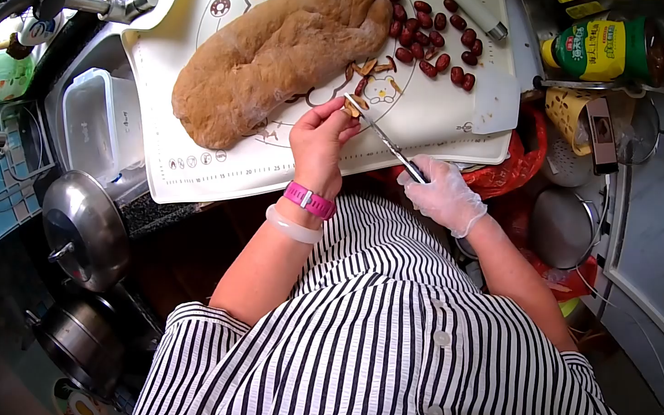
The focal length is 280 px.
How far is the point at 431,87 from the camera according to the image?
1.255 feet

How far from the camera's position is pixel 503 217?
2.761ft

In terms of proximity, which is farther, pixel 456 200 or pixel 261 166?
pixel 261 166

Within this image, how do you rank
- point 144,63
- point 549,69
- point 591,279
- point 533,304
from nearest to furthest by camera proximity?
point 533,304, point 549,69, point 144,63, point 591,279

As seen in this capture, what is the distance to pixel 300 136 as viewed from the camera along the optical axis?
0.335m

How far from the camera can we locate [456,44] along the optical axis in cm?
35.0

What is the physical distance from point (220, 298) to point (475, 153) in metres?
0.455

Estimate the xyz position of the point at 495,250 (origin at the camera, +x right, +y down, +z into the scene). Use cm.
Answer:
(19.6, 5.3, 29.3)

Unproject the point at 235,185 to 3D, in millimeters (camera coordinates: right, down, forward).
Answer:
(-162, -37, 448)

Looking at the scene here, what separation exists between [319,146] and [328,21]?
185mm

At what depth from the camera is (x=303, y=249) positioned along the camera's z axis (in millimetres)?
334

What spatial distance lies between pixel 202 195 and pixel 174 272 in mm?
553

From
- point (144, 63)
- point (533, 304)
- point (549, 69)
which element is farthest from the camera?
point (144, 63)

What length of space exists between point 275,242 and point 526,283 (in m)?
0.307

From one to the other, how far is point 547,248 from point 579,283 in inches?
6.39

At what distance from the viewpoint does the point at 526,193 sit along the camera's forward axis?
73.1 cm

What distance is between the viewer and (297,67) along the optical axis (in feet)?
1.137

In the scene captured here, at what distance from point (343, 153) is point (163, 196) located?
1.172 feet

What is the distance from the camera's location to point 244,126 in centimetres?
38.8

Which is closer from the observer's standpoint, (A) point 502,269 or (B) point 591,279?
(A) point 502,269

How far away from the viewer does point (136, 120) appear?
1.719ft

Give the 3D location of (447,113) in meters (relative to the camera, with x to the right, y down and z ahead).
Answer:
(0.180, -0.147, 0.395)

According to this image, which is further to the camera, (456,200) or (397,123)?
(397,123)
